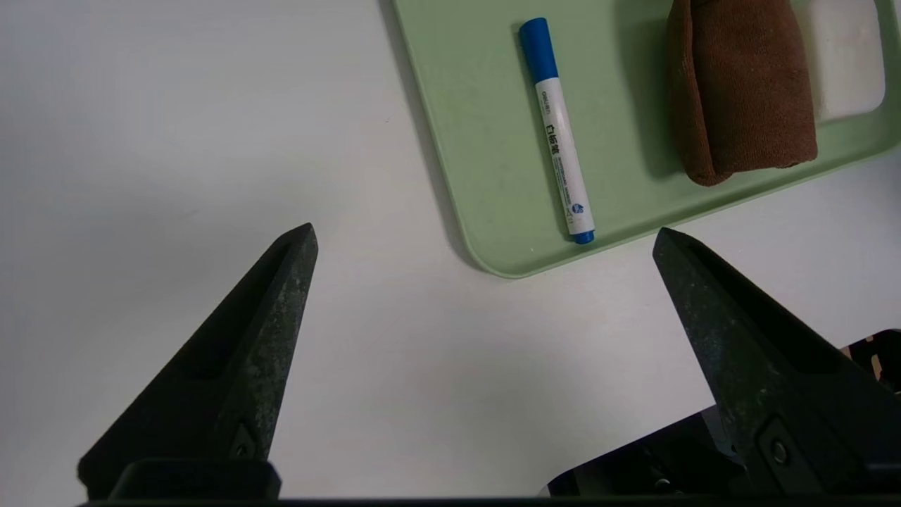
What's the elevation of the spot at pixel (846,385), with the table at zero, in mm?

228 millimetres

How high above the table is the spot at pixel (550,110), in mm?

17 millimetres

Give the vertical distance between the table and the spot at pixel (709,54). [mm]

51 millimetres

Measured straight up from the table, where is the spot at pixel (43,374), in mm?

0 millimetres

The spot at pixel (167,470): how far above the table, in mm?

220 millimetres

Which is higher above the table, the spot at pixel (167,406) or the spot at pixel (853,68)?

the spot at pixel (167,406)

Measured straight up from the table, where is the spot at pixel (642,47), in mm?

0 millimetres

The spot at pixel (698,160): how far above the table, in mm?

37 millimetres

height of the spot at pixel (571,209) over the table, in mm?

16 millimetres

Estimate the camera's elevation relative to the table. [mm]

284 millimetres

